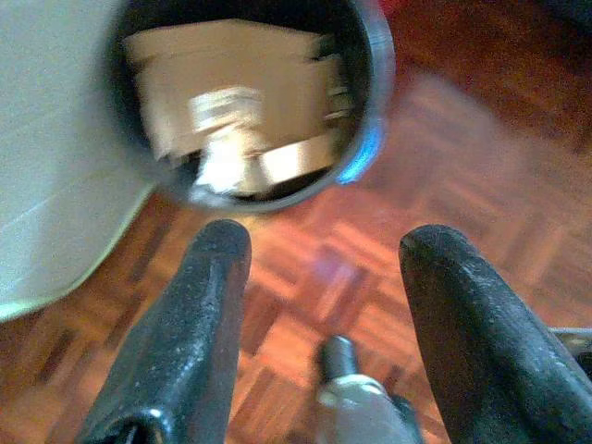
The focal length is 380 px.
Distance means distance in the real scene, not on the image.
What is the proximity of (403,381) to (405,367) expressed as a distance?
0.98 inches

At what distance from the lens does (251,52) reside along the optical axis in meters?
0.425

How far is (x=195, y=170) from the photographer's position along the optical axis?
456 mm

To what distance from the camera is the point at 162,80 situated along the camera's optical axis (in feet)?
1.341

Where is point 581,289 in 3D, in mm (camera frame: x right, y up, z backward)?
(514, -117, -664)

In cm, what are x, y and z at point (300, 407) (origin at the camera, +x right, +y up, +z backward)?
(0.4, -32.0, -64.9)

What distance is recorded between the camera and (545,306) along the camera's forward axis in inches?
26.13

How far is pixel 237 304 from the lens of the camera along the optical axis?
80mm

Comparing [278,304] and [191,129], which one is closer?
[191,129]

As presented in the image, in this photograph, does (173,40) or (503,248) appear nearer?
(173,40)

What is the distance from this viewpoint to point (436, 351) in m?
0.085

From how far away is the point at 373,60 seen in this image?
1.261 ft

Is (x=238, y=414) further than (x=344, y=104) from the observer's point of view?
Yes

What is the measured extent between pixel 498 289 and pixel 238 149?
1.365 ft

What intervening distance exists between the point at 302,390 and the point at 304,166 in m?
0.414

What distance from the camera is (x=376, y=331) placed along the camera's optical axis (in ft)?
2.123

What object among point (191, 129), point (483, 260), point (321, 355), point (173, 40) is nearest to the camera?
point (483, 260)

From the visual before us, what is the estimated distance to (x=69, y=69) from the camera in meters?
0.360

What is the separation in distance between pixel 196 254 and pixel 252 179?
0.387 m

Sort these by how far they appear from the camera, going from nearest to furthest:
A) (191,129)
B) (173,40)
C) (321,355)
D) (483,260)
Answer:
(483,260) → (173,40) → (191,129) → (321,355)

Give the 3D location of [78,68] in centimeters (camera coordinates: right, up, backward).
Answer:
(-22.0, 15.7, -36.7)

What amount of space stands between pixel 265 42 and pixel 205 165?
0.158 metres

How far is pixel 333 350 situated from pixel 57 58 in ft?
1.747
